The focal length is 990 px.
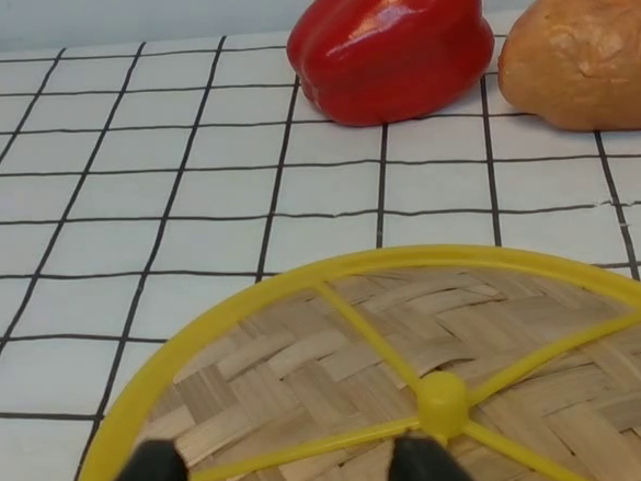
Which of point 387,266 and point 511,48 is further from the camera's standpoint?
point 511,48

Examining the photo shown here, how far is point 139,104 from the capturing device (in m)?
0.508

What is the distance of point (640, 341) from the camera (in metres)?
0.321

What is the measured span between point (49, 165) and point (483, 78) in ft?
0.714

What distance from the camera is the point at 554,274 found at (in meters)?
0.354

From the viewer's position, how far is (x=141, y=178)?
1.484 ft

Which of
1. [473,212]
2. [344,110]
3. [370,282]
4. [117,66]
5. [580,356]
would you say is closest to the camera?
[580,356]

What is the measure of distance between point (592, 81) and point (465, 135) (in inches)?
2.46

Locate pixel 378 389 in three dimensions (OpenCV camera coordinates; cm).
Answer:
(1.8, 4.7, 31.0)

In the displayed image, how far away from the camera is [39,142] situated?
485 millimetres

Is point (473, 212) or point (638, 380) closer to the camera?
point (638, 380)

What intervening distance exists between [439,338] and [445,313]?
13mm

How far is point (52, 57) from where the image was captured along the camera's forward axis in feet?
1.839

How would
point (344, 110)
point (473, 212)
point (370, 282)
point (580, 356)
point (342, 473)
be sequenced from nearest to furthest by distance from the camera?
point (342, 473) < point (580, 356) < point (370, 282) < point (473, 212) < point (344, 110)

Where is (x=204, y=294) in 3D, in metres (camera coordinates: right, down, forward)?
(-0.045, 0.021, 0.381)

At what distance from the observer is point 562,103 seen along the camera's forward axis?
1.430 ft

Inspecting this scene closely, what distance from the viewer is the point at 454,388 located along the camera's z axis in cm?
29.4

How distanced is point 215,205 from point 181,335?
9.9 centimetres

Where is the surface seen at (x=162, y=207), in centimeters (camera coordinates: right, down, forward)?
(-6.9, -1.4, 43.1)

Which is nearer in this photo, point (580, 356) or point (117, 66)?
point (580, 356)

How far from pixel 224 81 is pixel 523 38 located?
163mm

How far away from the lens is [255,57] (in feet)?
1.780

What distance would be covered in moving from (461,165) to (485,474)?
189mm
